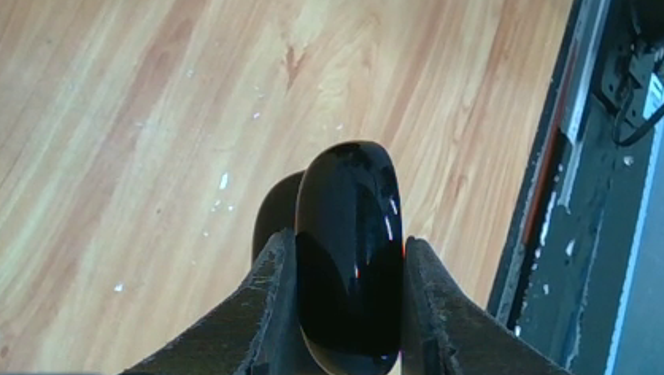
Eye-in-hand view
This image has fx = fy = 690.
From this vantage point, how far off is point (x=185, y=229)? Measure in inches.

12.8

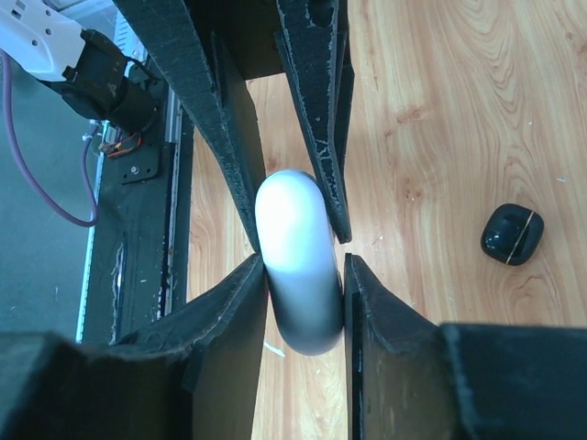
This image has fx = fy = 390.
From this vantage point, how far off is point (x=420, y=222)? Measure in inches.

15.3

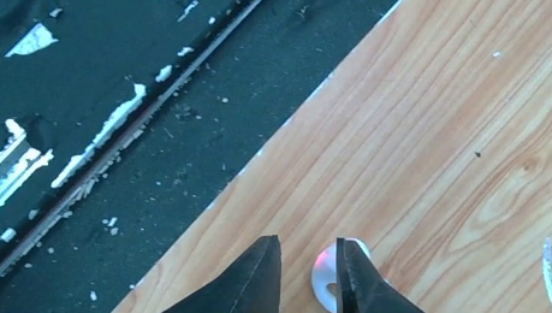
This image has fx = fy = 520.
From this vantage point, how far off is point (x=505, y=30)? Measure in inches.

7.2

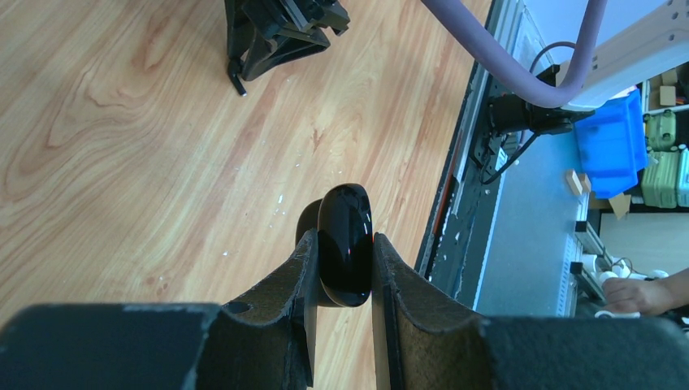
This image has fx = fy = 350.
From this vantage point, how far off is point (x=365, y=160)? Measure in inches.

16.0

